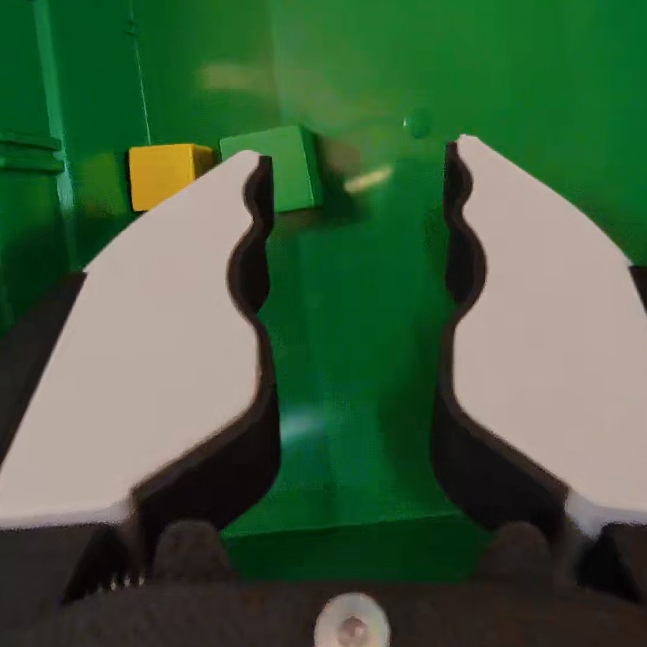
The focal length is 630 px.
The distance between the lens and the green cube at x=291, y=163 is 182 mm.
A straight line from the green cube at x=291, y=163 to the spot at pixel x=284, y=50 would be 47 mm long.
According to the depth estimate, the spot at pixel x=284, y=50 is 199 mm from the camera.
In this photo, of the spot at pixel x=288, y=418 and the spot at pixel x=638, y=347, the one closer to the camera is the spot at pixel x=638, y=347.
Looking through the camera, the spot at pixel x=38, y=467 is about 73 mm away.
